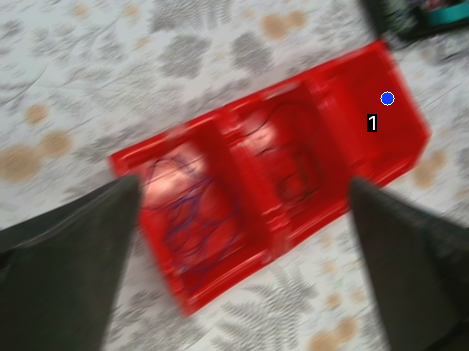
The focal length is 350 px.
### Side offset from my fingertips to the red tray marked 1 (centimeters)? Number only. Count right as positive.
18.8

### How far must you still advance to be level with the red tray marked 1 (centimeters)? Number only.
26.7

